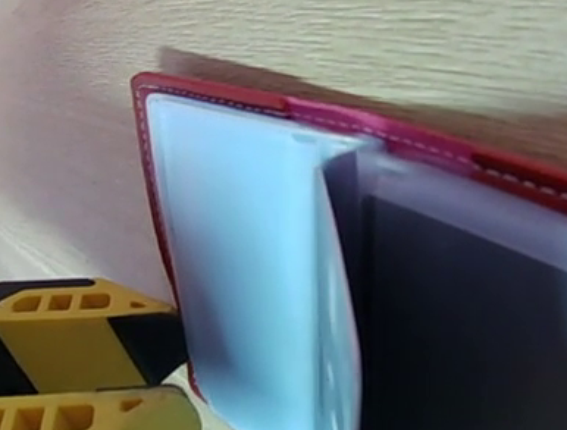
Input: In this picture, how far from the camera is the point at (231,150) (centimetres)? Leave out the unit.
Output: 12.6
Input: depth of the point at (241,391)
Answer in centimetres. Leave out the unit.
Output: 15.8
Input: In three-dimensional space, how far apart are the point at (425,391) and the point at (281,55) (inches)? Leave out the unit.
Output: 2.7
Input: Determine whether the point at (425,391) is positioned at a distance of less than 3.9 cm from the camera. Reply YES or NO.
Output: NO
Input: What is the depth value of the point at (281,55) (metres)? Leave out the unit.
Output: 0.119
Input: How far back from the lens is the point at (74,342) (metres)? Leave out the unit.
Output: 0.176
